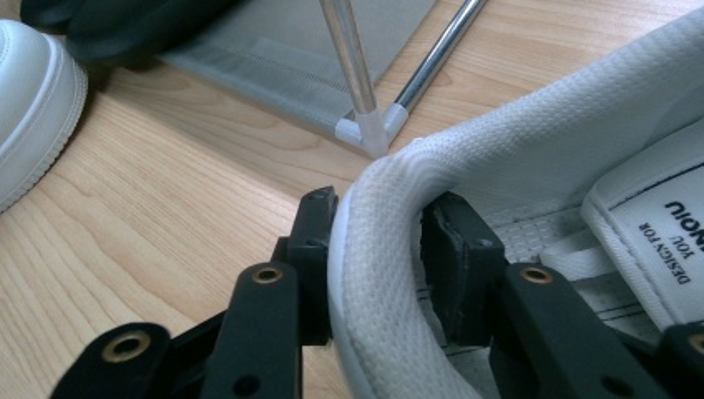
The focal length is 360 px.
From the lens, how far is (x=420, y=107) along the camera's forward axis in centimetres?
19.2

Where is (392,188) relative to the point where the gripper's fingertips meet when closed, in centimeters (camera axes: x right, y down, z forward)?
(0.1, -1.1, -2.5)

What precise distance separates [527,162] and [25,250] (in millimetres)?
279

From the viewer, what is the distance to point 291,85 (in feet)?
0.705

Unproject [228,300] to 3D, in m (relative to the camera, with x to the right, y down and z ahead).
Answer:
(-0.058, 0.047, 0.171)

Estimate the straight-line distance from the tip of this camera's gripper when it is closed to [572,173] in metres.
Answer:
0.064

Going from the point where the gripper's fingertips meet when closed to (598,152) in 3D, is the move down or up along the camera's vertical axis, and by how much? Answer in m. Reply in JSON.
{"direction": "up", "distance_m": 0.022}

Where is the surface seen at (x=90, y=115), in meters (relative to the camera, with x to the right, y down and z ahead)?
(-0.190, -0.062, 0.261)

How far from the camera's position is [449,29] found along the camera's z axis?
0.668ft

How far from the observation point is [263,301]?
0.065m

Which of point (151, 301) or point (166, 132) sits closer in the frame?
point (151, 301)

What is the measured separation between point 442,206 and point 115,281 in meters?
0.184

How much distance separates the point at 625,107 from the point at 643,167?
0.059 feet

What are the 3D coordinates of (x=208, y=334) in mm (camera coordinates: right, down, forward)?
(-27, 25, 68)

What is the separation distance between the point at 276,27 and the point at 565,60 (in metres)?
0.177

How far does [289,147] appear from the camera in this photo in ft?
0.661

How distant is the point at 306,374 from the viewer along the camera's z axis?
0.147m

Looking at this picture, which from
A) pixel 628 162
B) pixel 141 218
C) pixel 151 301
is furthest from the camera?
pixel 141 218

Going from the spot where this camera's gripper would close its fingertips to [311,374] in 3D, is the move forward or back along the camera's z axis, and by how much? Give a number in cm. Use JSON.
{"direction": "forward", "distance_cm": 3.4}

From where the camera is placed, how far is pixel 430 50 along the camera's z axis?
201 mm

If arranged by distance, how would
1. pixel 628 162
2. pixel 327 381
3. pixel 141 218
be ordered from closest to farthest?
pixel 628 162, pixel 327 381, pixel 141 218

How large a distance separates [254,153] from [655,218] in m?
0.178

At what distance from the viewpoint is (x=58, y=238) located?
8.53 inches

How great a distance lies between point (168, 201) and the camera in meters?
0.207

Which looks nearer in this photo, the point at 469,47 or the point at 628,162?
the point at 628,162

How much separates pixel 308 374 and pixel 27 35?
0.276 metres

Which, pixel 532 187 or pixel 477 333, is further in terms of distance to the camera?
pixel 532 187
